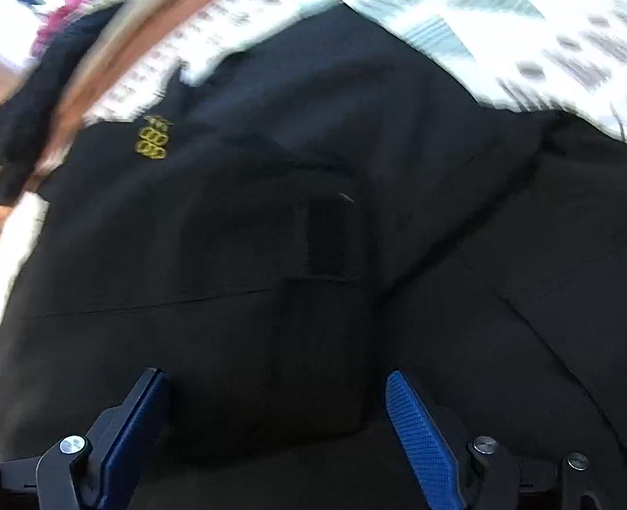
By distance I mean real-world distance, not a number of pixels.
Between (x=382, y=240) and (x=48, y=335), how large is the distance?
0.153 m

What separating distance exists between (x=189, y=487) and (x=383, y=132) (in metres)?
0.174

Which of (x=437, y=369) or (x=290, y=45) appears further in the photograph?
(x=290, y=45)

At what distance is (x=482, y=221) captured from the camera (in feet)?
0.403

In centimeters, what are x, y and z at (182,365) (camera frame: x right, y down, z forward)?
(-4.6, 3.9, 11.5)

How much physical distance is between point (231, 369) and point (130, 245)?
2.63 inches

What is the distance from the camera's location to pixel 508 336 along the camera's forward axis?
106 millimetres

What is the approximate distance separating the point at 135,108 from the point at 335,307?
1.397 feet

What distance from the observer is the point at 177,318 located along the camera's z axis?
0.401ft

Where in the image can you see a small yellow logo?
(154,140)

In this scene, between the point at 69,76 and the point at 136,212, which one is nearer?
the point at 136,212

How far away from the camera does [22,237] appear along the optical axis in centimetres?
43.2

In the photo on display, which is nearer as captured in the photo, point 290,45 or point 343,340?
point 343,340

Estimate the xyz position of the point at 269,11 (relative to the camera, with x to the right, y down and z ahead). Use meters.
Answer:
(-0.042, -0.282, 0.338)

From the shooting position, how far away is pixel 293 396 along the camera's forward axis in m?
0.113

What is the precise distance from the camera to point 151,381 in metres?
0.097

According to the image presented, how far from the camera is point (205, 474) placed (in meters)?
0.119

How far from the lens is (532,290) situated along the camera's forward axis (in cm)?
10.4
